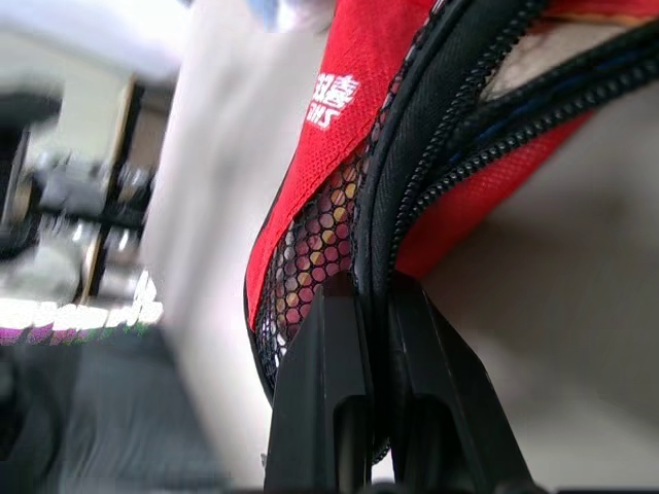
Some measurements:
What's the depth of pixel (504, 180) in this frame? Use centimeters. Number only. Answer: 9.0
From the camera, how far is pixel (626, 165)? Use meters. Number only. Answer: 0.082
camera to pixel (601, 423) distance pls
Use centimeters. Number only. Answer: 8.2
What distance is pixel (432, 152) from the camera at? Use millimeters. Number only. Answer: 79
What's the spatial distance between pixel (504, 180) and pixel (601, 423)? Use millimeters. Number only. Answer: 55
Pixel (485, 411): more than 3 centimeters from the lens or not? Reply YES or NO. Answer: YES
